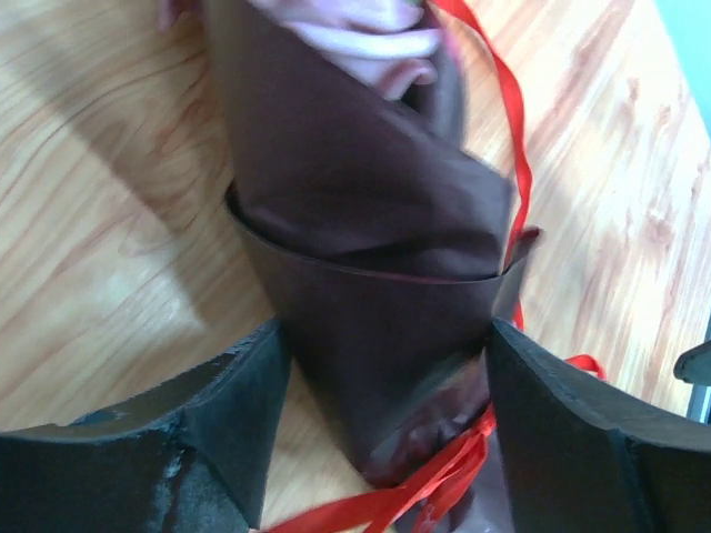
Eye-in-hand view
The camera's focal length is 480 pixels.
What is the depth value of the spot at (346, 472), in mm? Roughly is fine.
173
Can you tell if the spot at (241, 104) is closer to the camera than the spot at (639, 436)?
No
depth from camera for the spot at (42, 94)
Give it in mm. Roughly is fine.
131
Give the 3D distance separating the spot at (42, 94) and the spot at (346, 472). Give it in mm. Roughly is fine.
148
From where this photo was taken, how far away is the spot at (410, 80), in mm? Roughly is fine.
108
